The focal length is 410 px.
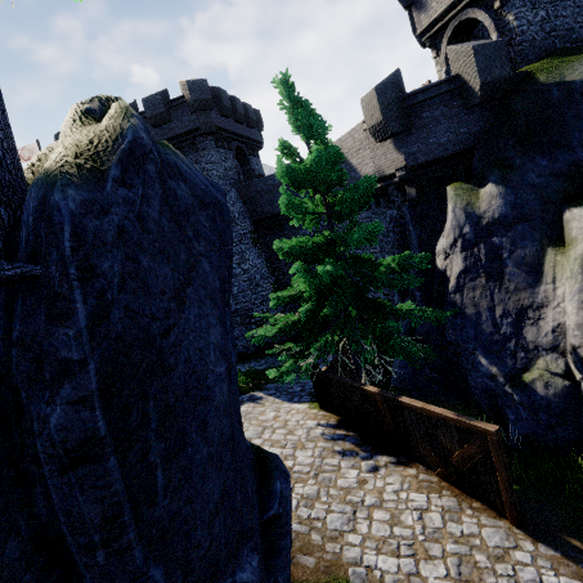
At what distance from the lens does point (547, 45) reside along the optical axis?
1410cm

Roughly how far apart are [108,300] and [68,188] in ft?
1.73

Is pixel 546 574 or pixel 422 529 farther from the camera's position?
pixel 422 529

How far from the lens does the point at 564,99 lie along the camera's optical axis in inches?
480

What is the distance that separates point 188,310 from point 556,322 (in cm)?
1161

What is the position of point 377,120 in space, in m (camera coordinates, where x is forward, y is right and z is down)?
(14.78, 3.21, -6.42)

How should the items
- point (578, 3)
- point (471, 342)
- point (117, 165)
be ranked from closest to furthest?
1. point (117, 165)
2. point (471, 342)
3. point (578, 3)

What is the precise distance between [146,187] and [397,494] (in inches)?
338

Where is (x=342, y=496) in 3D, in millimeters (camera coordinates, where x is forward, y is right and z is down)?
(8979, 1087, 4237)

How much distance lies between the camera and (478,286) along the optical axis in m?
12.6

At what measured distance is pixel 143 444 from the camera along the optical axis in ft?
6.58

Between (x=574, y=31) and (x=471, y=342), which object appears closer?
(x=471, y=342)

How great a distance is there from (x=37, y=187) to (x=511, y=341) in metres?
12.6

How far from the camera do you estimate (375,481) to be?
9.28m

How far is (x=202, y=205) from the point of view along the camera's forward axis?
308 centimetres

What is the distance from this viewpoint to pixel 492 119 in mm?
13516

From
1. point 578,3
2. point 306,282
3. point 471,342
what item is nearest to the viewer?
point 306,282

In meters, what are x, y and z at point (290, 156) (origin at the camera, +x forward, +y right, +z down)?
(12.90, -0.04, -4.37)

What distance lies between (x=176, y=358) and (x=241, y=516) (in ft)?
4.64

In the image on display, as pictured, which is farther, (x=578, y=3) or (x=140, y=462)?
(x=578, y=3)

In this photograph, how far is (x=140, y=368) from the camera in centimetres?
198

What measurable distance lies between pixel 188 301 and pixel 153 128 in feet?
87.9

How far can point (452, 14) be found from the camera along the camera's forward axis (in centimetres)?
1580
